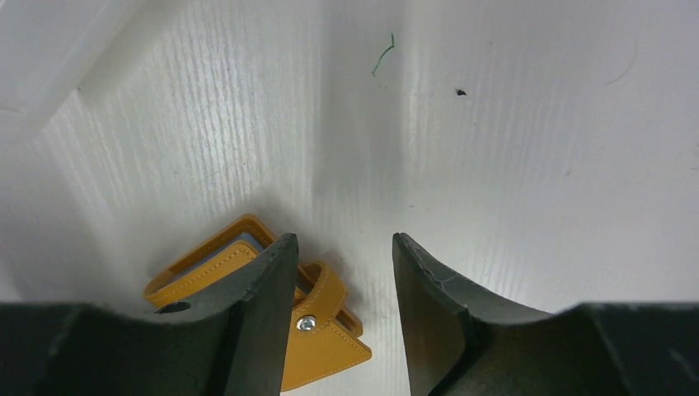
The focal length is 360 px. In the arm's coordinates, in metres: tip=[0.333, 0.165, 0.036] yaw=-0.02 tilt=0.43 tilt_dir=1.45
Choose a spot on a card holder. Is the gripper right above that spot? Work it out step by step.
Card holder: at (326, 350)
Spot straight below the gripper: (341, 206)
Offset right in the picture ≈ -0.009 m
Offset up in the picture ≈ -0.075 m
Picture right, in the arm's axes = (cos(yaw), sin(yaw)) = (cos(-0.02), sin(-0.02)) = (1.000, -0.020)
Picture up, in the arm's axes = (-sin(yaw), cos(yaw)) = (0.020, 1.000)
Move = offset right · picture right + offset up · picture up = -0.009 · (1.000, -0.020) + (-0.075) · (0.020, 1.000) = (-0.010, -0.075) m
New position = tip + move = (0.333, 0.165) + (-0.010, -0.075) = (0.323, 0.090) m
Length of the move = √((-0.010)² + (-0.075)²) = 0.076 m
Lined up (within 0.02 m)? 0.076 ≥ 0.02, so no
